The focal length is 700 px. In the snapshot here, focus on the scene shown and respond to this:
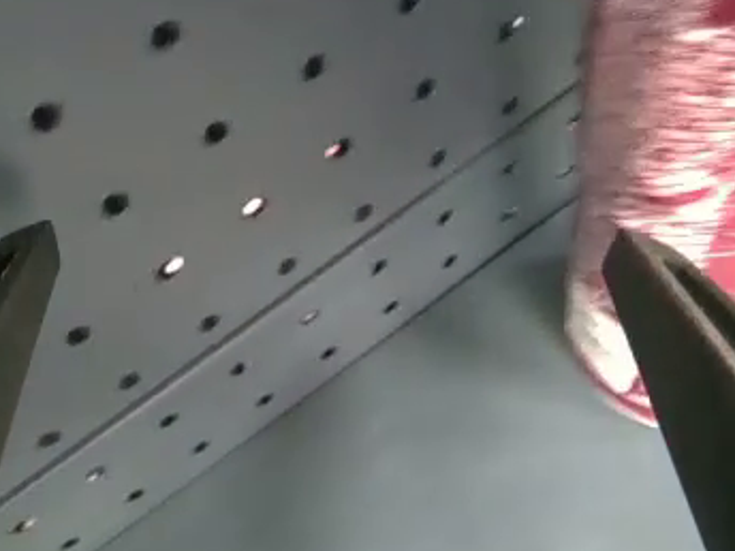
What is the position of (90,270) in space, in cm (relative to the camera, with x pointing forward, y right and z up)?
(13.9, -5.7, 0.1)

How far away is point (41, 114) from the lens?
0.368ft

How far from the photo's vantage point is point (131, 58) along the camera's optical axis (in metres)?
0.115

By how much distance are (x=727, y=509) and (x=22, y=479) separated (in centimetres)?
15.4

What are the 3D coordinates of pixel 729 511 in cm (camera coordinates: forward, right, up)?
(9.7, 4.7, -3.1)

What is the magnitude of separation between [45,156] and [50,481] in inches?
3.94

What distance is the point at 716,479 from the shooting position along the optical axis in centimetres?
10.0

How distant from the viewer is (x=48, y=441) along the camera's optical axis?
0.543 feet

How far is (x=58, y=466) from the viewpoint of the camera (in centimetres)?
17.4

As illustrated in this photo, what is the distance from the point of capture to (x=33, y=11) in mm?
99

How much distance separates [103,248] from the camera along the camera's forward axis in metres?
0.137

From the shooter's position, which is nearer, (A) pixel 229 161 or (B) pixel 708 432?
(B) pixel 708 432

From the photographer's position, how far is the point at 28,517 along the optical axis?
0.594ft

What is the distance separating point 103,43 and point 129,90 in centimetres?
1.0

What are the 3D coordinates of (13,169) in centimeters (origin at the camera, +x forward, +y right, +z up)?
(11.3, -6.1, 1.8)

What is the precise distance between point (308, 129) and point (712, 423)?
9.4 cm

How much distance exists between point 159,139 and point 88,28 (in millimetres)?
27

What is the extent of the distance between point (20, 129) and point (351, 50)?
6.8 centimetres

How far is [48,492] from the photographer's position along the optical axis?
17.8 cm
